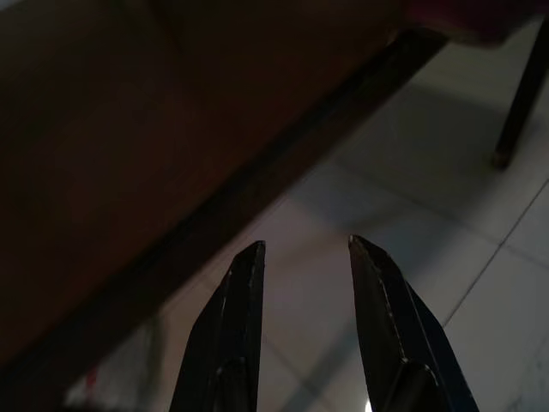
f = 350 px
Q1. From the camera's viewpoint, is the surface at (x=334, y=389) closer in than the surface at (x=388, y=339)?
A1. no

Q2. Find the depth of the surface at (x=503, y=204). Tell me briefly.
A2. The camera is 82.4 cm from the surface at (x=503, y=204).

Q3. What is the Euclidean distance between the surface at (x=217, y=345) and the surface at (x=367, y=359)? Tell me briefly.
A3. I'd say 4.5 cm.

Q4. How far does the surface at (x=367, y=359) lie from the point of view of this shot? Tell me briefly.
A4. It's 9.4 cm away.

